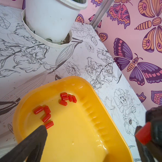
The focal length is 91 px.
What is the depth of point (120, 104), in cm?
37.7
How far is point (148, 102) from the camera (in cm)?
52.1
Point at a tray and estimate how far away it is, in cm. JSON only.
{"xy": [78, 133], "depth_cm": 22.6}
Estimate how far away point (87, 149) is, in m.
0.220
